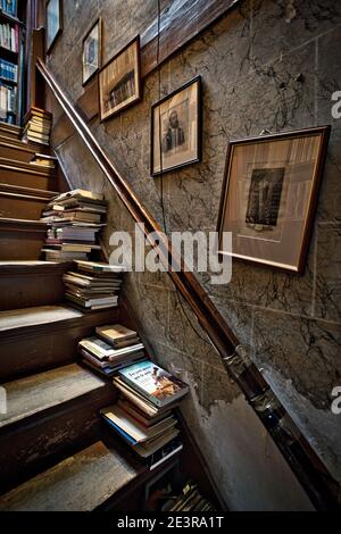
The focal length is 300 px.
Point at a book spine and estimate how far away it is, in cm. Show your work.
Position in the image: (142, 391)
Endpoints: (121, 375), (161, 406)
Size in the image = √((161 - 121)² + (406 - 375)²) = 51 px
True size ≈ 17.7 cm
Distance = focal length × true size / size in the image = 300 × 17.7 / 51 = 104.1 cm
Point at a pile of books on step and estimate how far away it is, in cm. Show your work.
Position in the image: (147, 411)
Endpoints: (140, 361), (155, 466)
Size in the image = √((155 - 140)² + (466 - 361)²) = 106 px
True size ≈ 38.7 cm
Distance = focal length × true size / size in the image = 300 × 38.7 / 106 = 109.5 cm
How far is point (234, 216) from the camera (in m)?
0.95
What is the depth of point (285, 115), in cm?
83.7
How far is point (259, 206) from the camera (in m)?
0.89
